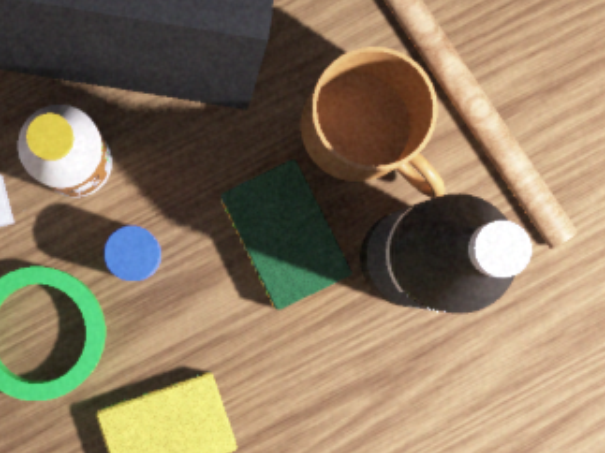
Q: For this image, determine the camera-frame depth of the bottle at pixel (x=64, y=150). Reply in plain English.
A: Close to 0.790 m.
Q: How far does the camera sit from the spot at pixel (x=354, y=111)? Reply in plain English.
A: Estimated at 0.979 m.
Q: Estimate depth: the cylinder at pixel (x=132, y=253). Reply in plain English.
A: Looks like 0.905 m.
